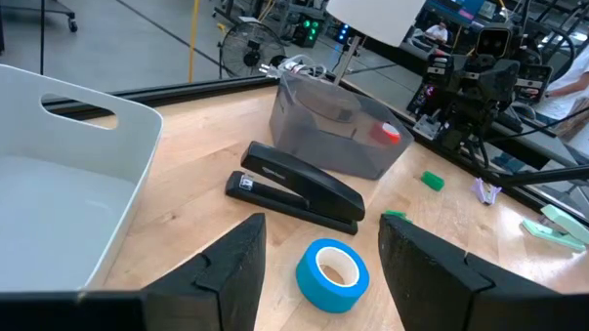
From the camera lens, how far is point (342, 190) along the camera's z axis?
1.148 ft

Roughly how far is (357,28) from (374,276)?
0.42 meters

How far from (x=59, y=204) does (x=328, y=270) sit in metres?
0.24

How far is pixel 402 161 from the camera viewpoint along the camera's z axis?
1.986 feet

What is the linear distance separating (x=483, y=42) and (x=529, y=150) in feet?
1.89

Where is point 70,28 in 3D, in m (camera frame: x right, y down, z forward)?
(-1.890, -1.155, 2.629)

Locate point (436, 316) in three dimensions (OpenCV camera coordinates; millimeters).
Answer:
(32, 35, 72)

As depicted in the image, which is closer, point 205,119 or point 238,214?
point 238,214

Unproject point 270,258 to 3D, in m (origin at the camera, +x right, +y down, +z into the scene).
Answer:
(-0.023, 0.085, 0.289)

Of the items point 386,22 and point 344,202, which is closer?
point 344,202

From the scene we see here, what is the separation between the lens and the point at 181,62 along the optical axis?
297.1cm

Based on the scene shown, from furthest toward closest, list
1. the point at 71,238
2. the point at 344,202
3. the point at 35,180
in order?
1. the point at 344,202
2. the point at 35,180
3. the point at 71,238

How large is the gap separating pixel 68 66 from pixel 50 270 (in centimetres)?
253.4

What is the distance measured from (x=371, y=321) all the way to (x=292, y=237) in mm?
105

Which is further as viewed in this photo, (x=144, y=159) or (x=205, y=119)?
(x=205, y=119)

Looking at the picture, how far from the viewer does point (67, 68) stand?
2.14 meters

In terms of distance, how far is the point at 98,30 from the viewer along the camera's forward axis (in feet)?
9.32

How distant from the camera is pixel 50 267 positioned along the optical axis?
21.0 centimetres

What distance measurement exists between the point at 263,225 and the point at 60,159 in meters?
0.27

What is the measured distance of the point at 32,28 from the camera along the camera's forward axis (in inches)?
94.59

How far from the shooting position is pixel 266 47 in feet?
9.41

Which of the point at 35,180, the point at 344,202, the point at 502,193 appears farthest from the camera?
the point at 502,193

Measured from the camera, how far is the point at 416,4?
0.55m
